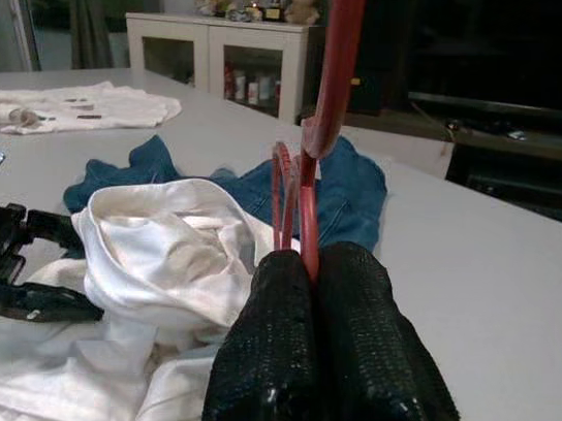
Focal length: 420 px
Say the depth of pixel (341, 337).
=> 0.063 metres
Is pixel (85, 361) nearer to the camera than pixel (22, 238), or the other way round?
=> pixel (85, 361)
How far does the camera sit from pixel (311, 241)?
=> 0.087 metres
